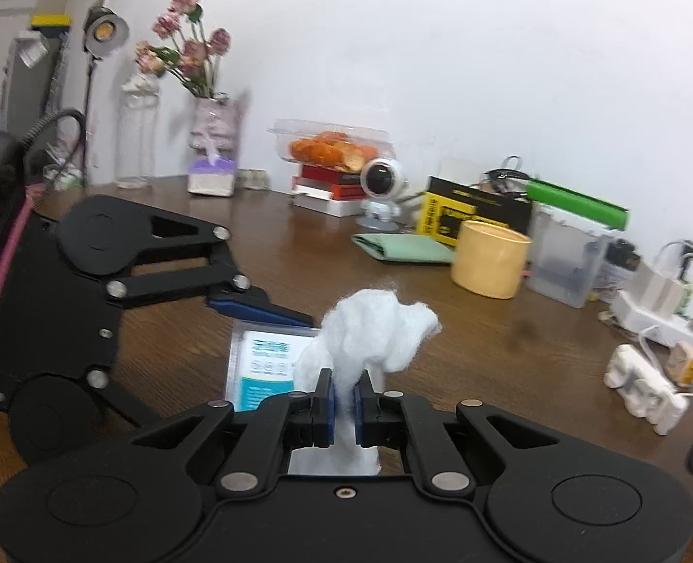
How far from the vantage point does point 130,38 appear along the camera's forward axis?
1.26 metres

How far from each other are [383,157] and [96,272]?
0.66 metres

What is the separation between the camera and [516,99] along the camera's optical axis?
1.867 ft

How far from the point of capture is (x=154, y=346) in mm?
247

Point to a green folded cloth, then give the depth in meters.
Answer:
(405, 248), 0.513 meters

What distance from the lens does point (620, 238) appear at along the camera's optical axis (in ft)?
1.67

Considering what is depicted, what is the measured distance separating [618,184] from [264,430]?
27.04 inches

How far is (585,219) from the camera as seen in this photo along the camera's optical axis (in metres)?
0.41

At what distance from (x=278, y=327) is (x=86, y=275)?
0.352 feet

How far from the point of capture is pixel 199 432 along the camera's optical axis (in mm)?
72

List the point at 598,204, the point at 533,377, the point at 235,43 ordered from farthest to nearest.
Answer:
1. the point at 235,43
2. the point at 598,204
3. the point at 533,377

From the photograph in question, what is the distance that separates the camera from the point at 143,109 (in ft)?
2.41

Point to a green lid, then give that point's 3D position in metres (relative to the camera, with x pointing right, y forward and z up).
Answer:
(577, 204), at (0.315, 0.416, 0.109)

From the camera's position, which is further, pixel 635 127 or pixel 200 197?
pixel 200 197

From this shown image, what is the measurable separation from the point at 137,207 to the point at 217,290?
0.06 meters

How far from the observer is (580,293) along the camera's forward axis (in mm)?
443

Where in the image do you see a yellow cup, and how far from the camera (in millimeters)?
(492, 260), 423 millimeters

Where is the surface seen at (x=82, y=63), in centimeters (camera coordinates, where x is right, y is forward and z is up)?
(-195.9, 179.4, 165.5)

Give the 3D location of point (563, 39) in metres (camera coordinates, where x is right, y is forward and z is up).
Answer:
(0.404, 0.477, 0.458)

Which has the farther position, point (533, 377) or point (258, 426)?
point (533, 377)

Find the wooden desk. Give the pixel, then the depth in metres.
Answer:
(495,340), 0.334 metres

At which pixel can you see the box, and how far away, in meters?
(262,364), 0.185 meters
